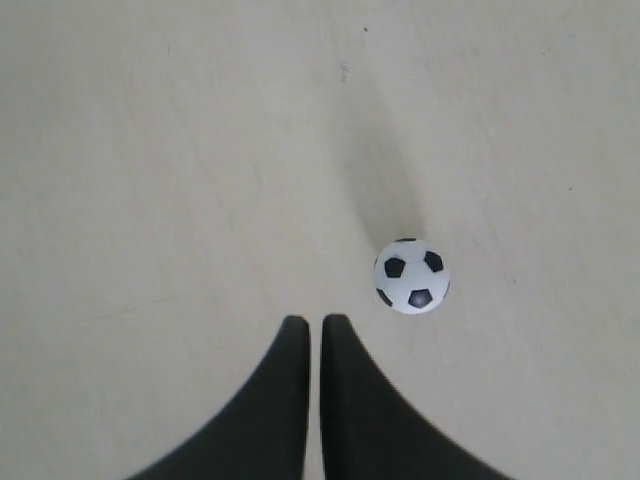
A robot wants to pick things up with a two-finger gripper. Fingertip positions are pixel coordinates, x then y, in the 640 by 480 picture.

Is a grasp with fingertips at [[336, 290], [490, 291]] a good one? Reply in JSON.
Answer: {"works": true}

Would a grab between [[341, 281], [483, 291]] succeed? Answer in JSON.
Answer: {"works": true}

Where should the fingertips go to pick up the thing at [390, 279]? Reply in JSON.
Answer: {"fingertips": [[353, 276], [471, 268]]}

